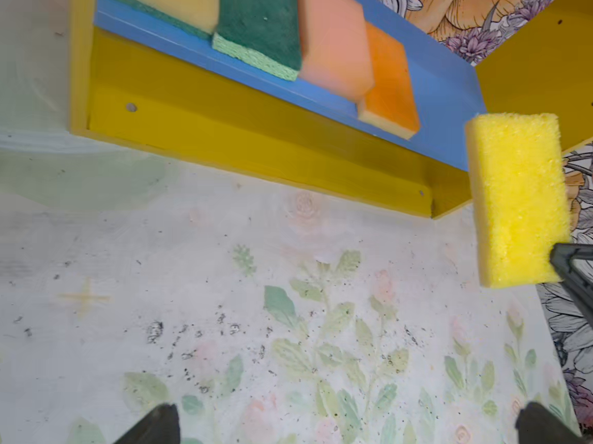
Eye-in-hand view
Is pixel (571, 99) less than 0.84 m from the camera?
Yes
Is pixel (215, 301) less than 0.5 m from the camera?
Yes
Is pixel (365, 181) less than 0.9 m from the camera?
Yes
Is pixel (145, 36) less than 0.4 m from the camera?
Yes
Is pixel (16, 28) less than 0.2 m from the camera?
No
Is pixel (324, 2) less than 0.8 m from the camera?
Yes
